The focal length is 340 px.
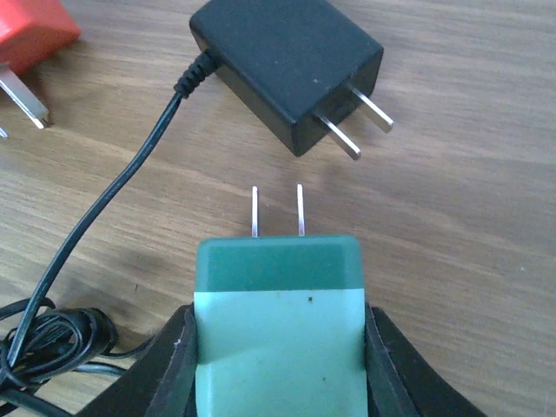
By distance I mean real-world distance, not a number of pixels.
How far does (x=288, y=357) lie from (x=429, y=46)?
0.363 ft

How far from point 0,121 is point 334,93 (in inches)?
5.15

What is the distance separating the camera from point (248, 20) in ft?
0.32

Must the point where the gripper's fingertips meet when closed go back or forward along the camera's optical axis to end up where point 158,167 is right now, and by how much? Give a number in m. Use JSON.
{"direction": "forward", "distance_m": 0.024}

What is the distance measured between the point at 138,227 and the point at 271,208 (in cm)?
4.6

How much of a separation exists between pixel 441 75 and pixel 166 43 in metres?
0.10

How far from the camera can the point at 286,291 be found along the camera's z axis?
0.255 ft

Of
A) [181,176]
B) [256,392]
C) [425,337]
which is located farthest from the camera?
[181,176]

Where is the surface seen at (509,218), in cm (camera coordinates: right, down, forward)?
(7.0, 0.3, 10.2)

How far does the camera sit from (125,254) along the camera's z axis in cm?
11.4

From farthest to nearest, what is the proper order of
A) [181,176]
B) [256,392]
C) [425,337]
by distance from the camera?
[181,176]
[425,337]
[256,392]

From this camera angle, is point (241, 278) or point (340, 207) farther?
point (340, 207)

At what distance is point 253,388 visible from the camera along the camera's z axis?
0.242ft

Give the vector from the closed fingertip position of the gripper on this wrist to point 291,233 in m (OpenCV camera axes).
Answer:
(0.003, -0.025, 0.013)

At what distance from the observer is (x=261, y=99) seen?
0.09 meters

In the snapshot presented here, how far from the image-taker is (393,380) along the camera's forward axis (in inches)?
2.58

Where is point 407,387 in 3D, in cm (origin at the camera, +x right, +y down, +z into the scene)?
(2.5, 3.4, 6.5)

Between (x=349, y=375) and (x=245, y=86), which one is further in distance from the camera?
(x=245, y=86)

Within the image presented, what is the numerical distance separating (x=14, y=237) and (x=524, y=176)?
0.566 feet

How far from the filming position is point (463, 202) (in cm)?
10.4

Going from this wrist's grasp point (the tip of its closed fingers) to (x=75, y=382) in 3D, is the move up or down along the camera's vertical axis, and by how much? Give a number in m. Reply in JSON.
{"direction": "down", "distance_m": 0.022}

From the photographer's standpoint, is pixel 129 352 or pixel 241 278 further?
pixel 129 352

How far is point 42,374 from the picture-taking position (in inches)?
3.47

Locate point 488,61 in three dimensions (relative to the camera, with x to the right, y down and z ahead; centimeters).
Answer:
(7.0, -5.0, 11.3)

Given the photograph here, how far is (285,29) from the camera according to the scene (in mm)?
95

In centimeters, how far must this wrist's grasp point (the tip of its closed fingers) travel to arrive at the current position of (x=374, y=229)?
4.1

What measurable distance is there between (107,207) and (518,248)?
0.436 ft
